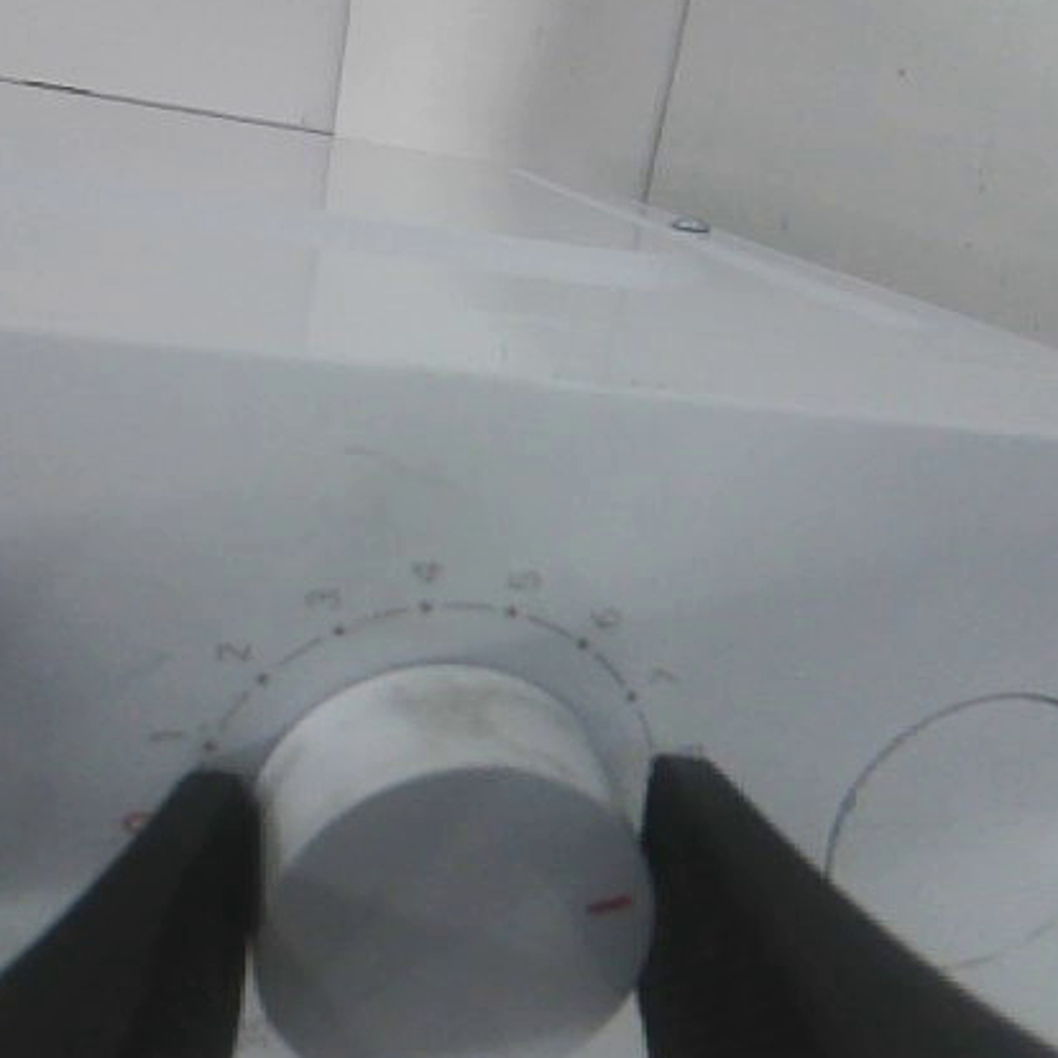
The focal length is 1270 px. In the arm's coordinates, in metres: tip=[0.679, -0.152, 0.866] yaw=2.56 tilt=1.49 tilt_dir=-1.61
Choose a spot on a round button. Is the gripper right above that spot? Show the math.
Round button: at (962, 821)
Going straight down, the gripper lands at: (429, 863)
Gap right in the picture ≈ 0.000 m
Gap up in the picture ≈ 0.009 m
Picture right, in the arm's axes = (cos(yaw), sin(yaw)) = (cos(2.56), sin(2.56)) = (-0.836, 0.549)
Picture up, in the arm's axes = (-sin(yaw), cos(yaw)) = (-0.549, -0.836)
Move = gap right × picture right + gap up × picture up = 0.000 × (-0.836, 0.549) + 0.009 × (-0.549, -0.836) = (-0.005, -0.008) m
Goal = tip + move = (0.679, -0.152) + (-0.005, -0.008) = (0.674, -0.160) m
Distance to move = √((-0.005)² + (-0.008)²) = 0.009 m
Lined up (within 0.02 m)? 0.009 < 0.02, so yes
